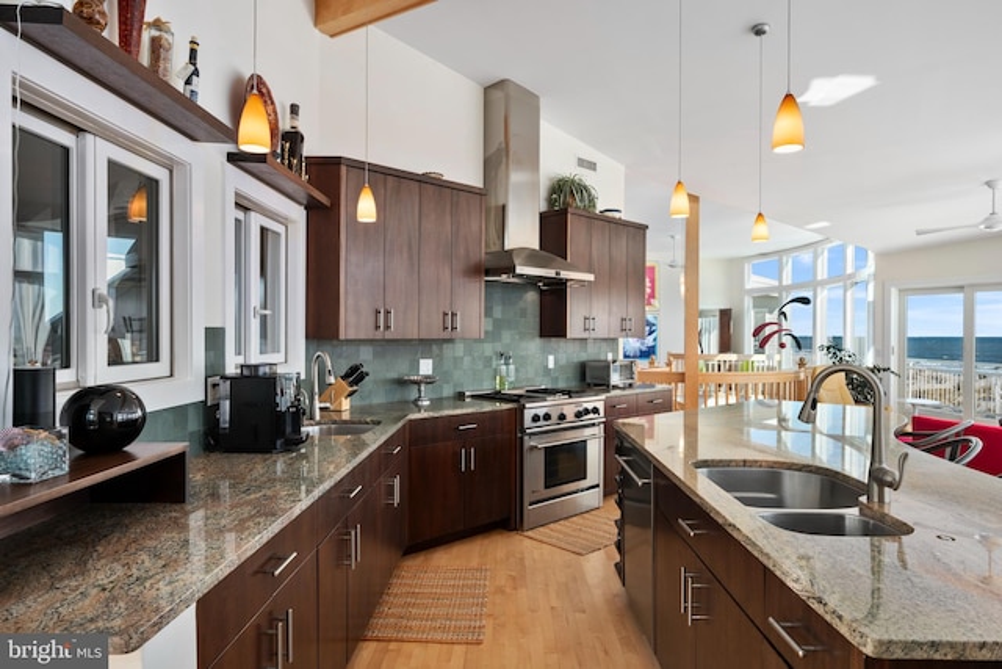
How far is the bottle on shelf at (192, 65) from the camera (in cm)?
212.3
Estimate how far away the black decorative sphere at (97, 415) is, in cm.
147.7
